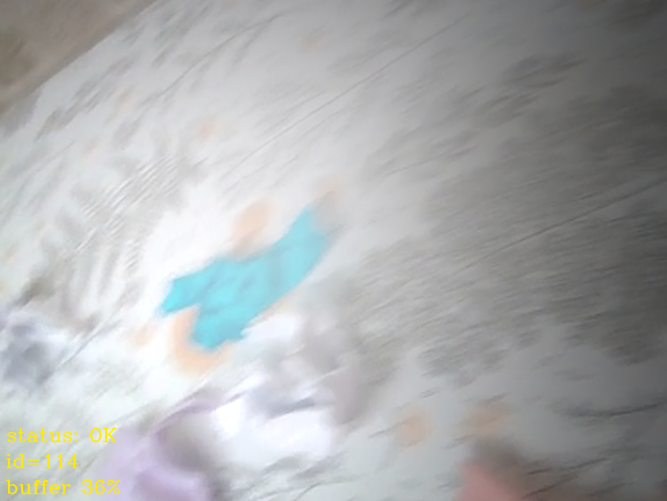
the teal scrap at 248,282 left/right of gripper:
Left.
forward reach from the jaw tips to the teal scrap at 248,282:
18.8 cm.
